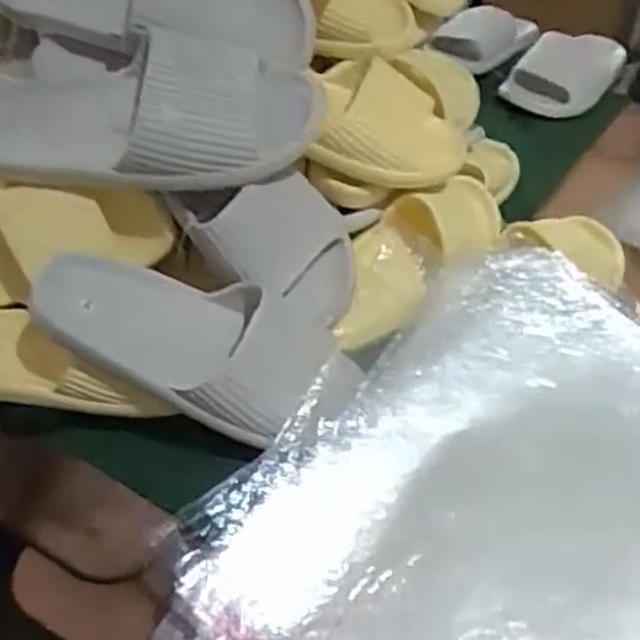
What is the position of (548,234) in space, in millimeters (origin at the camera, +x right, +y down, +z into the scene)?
(223, -83, 786)

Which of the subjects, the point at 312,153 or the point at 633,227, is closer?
the point at 312,153

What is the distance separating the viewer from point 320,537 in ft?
1.710

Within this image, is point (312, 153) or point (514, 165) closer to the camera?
point (312, 153)

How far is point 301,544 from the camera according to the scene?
0.515m

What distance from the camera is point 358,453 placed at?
0.558 meters

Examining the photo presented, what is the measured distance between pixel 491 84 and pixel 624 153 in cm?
19.4

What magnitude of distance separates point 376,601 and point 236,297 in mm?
246

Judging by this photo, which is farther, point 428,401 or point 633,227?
point 633,227

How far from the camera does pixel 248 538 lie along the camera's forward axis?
50.8 centimetres

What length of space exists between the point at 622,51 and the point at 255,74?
68.5 cm

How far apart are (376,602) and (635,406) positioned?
0.249m

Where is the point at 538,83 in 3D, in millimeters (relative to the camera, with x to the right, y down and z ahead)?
(274, -297, 1013)

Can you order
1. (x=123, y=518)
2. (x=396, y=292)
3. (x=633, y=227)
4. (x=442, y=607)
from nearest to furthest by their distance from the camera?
(x=442, y=607), (x=123, y=518), (x=396, y=292), (x=633, y=227)

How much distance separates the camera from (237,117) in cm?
62.0

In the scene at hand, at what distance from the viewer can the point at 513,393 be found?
606 mm

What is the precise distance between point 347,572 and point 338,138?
35.7 centimetres

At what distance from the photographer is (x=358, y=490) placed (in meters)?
0.543

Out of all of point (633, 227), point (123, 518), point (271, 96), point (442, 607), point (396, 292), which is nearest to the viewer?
point (442, 607)

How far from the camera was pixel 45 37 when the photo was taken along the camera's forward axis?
69.9 centimetres

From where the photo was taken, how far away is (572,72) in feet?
3.462

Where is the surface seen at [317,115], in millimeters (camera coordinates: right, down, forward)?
(-2, -157, 620)

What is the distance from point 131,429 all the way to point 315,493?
7.13 inches
